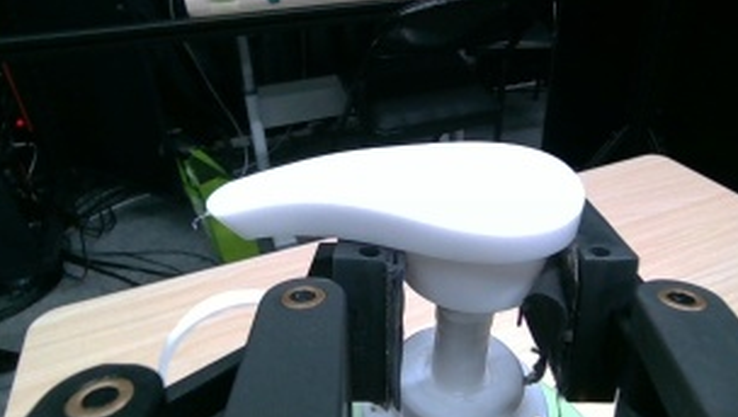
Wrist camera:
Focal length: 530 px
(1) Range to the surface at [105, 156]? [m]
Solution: 1.843 metres
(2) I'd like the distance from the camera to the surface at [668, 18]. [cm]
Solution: 132.0 centimetres
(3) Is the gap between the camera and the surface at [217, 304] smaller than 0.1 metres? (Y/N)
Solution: N
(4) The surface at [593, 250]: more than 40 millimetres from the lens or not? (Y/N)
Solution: Y
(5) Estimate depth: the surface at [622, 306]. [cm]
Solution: 7.9 centimetres
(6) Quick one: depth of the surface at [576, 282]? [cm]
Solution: 8.0 centimetres
